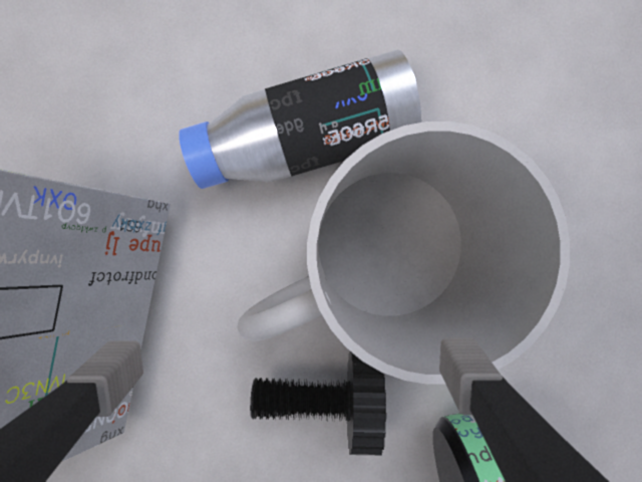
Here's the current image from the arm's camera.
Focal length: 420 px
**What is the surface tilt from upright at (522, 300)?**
0°

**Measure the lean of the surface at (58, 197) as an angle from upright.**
21°

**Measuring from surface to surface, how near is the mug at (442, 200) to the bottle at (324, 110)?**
0.006 m

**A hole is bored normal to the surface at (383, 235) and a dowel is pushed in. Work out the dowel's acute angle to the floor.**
90°

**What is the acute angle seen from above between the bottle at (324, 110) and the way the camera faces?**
72°

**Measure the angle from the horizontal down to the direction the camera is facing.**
89°

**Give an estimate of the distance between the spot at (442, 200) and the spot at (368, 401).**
0.109 m

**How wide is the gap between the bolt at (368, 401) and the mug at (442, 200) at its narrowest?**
0.011 m

